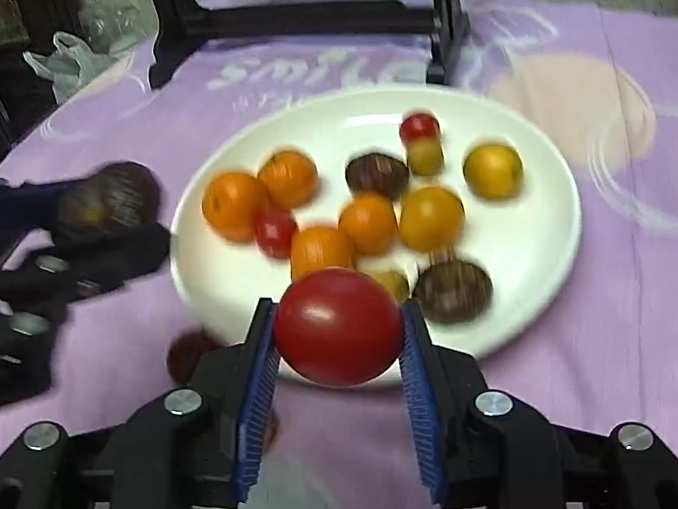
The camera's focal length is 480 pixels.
How wide does the glossy red tomato measure? No need to be exact.
Answer:
3 cm
The glossy red tomato is how far from the camera? No need to be exact.
Answer:
10 cm
